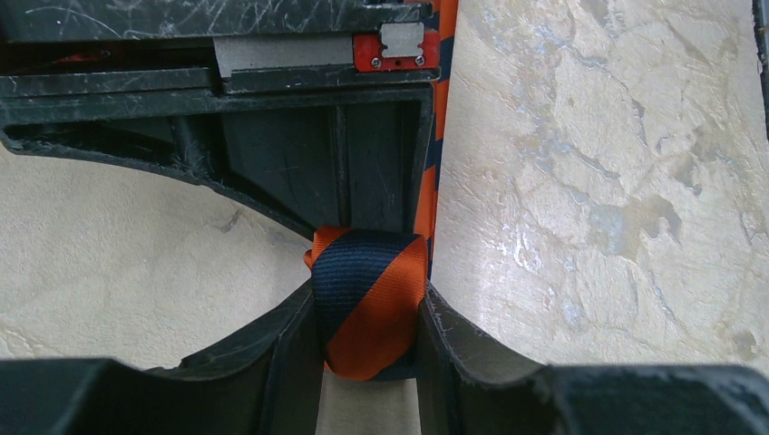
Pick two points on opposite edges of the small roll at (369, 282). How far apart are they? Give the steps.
Physical span: about 4.9 cm
Endpoints: (369, 230), (369, 379)
Span in the image = 379 - 230 = 149 px
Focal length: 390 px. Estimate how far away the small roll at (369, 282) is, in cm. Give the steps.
Depth = focal length * physical span / span in the image = 390 * 4.9 / 149 = 12.8 cm
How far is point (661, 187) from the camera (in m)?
0.190
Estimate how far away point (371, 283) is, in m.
0.116
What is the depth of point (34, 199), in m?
0.159
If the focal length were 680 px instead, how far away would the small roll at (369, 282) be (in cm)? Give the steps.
Depth = focal length * physical span / span in the image = 680 * 4.9 / 149 = 22.4 cm
